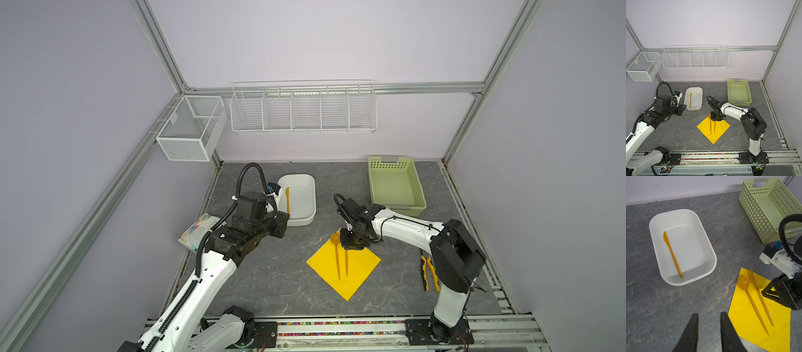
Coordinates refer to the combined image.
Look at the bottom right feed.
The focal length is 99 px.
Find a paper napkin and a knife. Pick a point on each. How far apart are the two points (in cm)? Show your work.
Paper napkin: pixel (745, 322), depth ≈ 30.4 cm
Knife: pixel (672, 253), depth ≈ 35.1 cm
Gap across the image ≈ 31.2 cm
Depth gap = 35.1 - 30.4 = 4.7 cm
Total distance = sqrt(gap across the image^2 + depth gap^2) = sqrt(31.2^2 + 4.7^2) = 31.6 cm
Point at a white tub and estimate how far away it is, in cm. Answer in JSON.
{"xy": [674, 211], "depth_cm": 34.8}
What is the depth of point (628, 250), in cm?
34.3
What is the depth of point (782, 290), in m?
0.222
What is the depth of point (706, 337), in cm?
27.8
